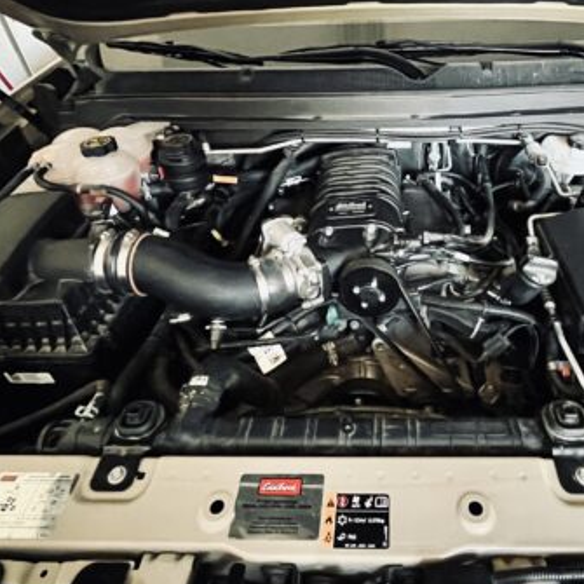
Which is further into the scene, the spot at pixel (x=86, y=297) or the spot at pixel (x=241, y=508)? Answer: the spot at pixel (x=86, y=297)
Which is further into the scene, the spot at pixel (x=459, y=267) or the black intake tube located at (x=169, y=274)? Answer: the spot at pixel (x=459, y=267)
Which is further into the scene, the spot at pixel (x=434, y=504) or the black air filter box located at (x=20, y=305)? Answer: the black air filter box located at (x=20, y=305)
